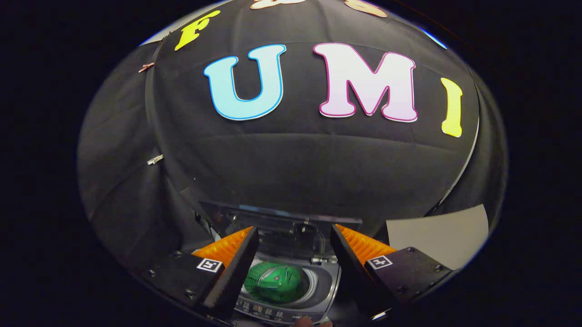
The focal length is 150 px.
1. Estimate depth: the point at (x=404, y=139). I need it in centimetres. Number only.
42.5
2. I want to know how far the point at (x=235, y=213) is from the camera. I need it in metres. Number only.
0.275
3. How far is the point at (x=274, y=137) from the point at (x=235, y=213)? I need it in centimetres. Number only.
32.8
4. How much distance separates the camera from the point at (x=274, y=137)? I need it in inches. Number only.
19.9
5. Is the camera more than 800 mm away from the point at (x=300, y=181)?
no
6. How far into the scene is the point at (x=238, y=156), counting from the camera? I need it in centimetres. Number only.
57.3
